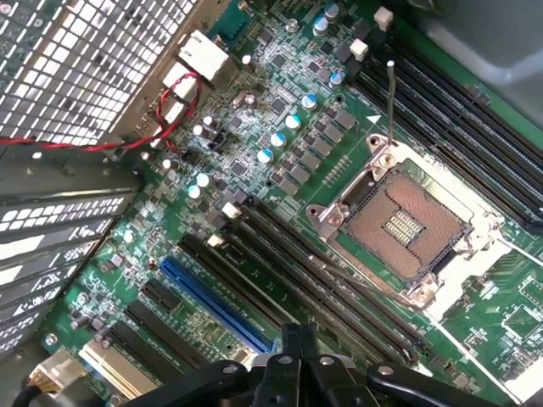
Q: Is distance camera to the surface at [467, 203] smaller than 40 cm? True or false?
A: true
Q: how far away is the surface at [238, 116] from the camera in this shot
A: 21.1 cm
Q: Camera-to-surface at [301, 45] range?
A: 20.2 cm
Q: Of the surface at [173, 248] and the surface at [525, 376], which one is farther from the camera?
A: the surface at [173, 248]
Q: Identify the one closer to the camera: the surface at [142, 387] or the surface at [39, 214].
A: the surface at [39, 214]
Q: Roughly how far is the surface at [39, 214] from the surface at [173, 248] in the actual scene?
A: 9.0 cm
